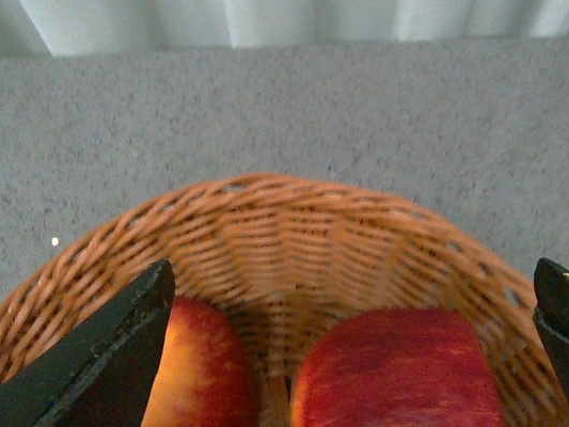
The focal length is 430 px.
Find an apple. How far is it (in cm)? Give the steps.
Location: (390, 367)
Endpoints: (299, 367), (488, 367)
Size in the image = 488 - 299 = 189 px
Real size ~ 5.8 cm
Distance from the camera = focal length * real size / size in the image = 430 * 5.8 / 189 = 13.2 cm
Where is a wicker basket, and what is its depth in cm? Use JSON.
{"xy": [293, 255], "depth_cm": 19.2}
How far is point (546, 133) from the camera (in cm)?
29.1
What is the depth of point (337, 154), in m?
0.28
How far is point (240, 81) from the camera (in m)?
0.33
